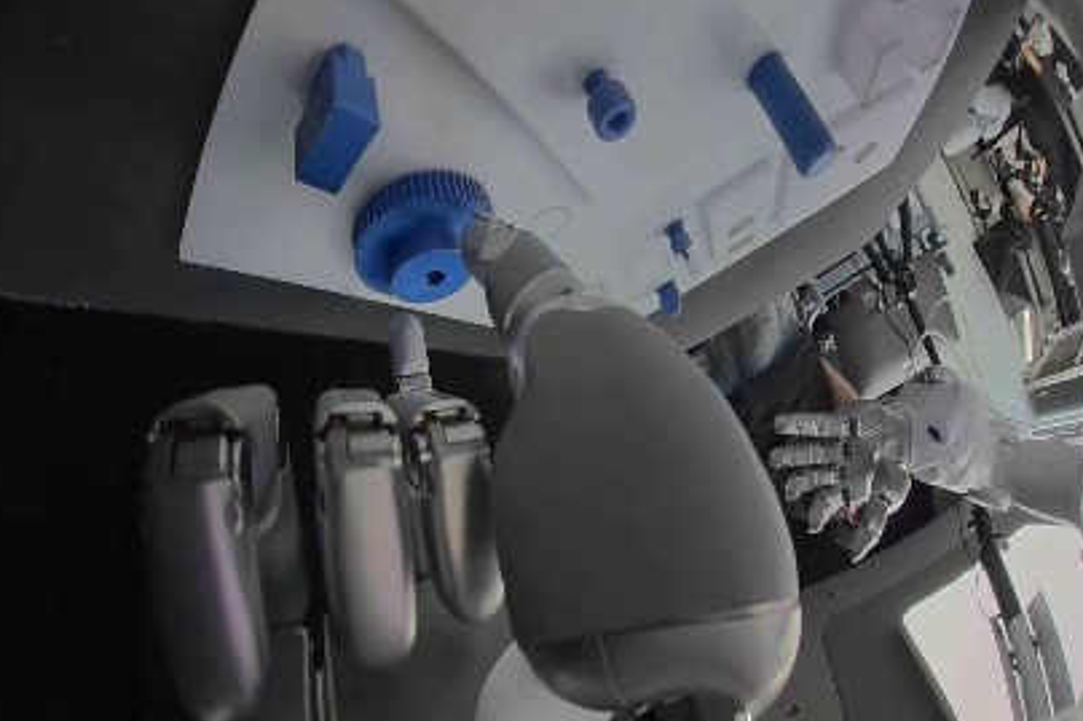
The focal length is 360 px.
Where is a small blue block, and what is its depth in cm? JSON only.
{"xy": [341, 116], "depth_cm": 6.5}
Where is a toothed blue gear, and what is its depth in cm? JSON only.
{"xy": [408, 234], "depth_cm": 12.5}
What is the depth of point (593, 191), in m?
0.14
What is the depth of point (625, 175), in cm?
13.4
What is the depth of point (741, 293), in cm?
45.2
